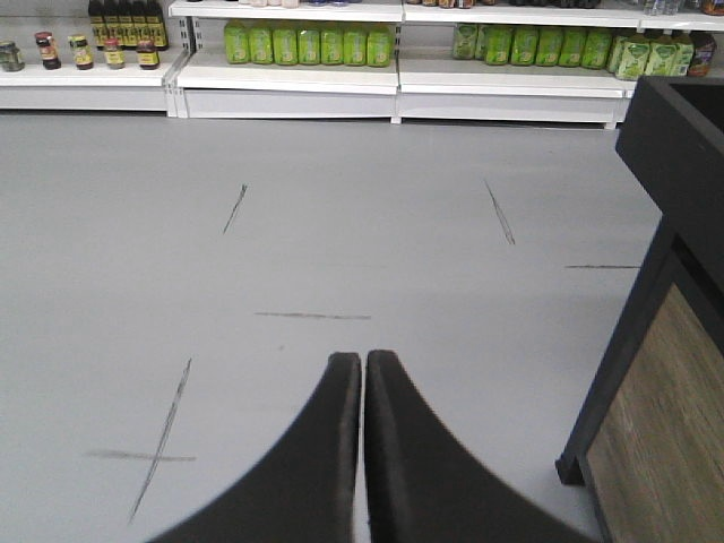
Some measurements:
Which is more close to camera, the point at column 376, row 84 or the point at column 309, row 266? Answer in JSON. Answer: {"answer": "point at column 309, row 266"}
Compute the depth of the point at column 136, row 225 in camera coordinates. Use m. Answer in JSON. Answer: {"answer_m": 1.77}
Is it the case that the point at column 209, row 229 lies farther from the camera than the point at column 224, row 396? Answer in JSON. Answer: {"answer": true}
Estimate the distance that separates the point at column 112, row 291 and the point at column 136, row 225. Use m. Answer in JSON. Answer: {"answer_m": 0.32}
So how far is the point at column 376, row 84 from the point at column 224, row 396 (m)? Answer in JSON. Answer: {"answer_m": 1.52}
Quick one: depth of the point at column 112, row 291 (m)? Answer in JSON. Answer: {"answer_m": 1.52}
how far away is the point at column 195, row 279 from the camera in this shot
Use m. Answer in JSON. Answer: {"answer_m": 1.56}
